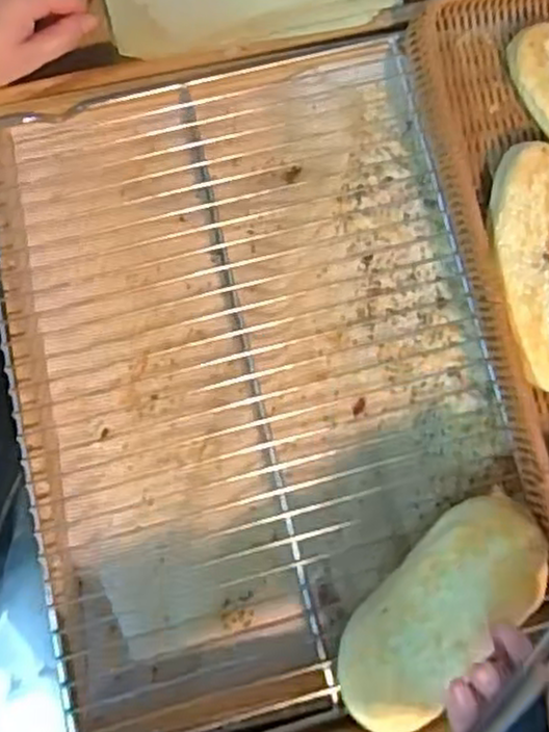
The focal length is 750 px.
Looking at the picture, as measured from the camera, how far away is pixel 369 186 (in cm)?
53.6

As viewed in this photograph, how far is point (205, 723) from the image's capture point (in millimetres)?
508

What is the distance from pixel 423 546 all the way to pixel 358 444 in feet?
0.29

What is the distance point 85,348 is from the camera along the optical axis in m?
0.53

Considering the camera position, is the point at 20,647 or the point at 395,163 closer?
the point at 395,163

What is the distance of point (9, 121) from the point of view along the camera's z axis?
47.4cm

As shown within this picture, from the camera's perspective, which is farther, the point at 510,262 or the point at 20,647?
the point at 20,647

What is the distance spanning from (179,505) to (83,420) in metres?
0.08

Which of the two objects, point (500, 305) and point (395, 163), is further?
point (395, 163)

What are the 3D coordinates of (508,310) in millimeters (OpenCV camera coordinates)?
(138, -37, 459)

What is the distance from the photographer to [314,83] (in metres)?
0.50

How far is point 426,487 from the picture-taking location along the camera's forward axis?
0.55 m

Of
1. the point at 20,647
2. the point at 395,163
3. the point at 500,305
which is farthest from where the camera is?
the point at 20,647

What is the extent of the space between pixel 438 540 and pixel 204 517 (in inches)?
5.95

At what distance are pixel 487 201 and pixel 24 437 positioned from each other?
1.072 ft

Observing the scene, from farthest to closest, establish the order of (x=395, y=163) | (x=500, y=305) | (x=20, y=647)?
(x=20, y=647)
(x=395, y=163)
(x=500, y=305)

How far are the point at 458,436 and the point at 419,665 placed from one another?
0.482 feet

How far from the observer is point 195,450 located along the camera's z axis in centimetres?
53.5

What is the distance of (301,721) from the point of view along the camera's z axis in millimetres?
504

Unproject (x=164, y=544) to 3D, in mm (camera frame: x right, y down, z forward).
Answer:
(-72, 107, 531)

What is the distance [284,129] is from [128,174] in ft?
0.38

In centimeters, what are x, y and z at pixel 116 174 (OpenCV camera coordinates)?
(-11.3, -13.8, 51.9)

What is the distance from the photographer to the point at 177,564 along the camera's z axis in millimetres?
529
